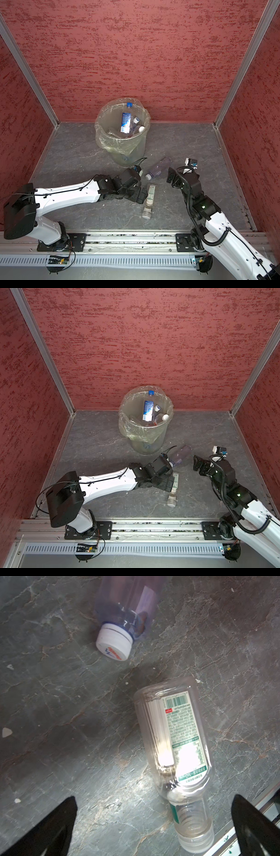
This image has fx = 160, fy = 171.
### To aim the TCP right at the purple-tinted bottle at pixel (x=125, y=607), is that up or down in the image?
Up

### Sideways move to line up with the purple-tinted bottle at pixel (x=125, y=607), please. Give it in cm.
Left by 2.2 centimeters

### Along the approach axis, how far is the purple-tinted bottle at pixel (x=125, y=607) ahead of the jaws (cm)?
About 9.9 centimeters

